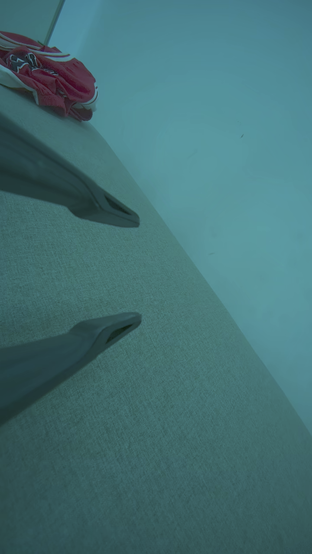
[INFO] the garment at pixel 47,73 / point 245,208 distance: 52.1cm
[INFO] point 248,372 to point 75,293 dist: 27.6cm
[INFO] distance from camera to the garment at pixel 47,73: 40.1cm
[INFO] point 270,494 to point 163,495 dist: 14.4cm
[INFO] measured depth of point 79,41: 90.9cm
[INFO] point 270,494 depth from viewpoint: 19.9cm
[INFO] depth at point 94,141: 47.9cm
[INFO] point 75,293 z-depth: 19.7cm
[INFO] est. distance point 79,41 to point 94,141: 89.5cm
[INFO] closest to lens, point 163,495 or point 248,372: point 163,495
